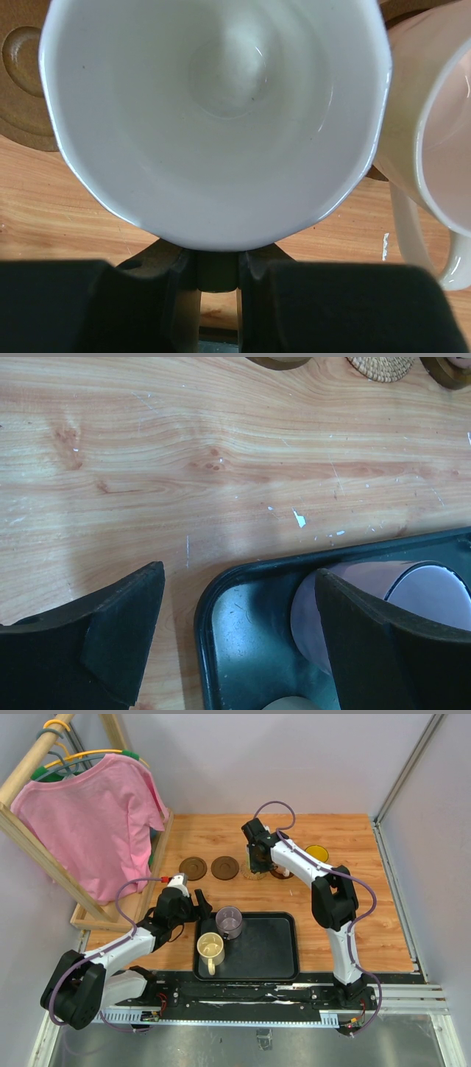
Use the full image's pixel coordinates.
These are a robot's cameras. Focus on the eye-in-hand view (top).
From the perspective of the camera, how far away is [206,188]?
0.092 m

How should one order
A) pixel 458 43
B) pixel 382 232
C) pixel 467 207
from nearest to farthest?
pixel 458 43, pixel 467 207, pixel 382 232

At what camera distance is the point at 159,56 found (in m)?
0.098

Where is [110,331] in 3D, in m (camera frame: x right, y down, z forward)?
(-0.016, 0.020, 0.036)

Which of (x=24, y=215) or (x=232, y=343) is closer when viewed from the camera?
(x=24, y=215)

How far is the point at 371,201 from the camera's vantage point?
207 millimetres

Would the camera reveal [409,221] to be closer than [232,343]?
Yes

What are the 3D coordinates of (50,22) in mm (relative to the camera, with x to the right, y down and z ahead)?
(-41, -34, 64)

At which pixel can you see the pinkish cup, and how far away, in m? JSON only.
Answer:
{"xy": [434, 133], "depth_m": 0.173}

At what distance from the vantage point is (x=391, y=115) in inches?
4.19

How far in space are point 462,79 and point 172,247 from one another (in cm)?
18.5

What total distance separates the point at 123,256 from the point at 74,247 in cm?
4.1

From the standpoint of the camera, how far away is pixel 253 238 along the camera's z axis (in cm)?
8.0

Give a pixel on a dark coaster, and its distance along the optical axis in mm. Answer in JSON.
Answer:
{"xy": [26, 74], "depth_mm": 176}

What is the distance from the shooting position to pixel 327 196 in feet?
0.251

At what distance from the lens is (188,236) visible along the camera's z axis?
0.081 meters

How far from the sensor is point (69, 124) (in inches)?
2.87

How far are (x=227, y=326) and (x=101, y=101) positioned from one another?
0.794ft

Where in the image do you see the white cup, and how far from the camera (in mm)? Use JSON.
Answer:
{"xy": [214, 118], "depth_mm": 126}

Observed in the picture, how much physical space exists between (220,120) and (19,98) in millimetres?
145
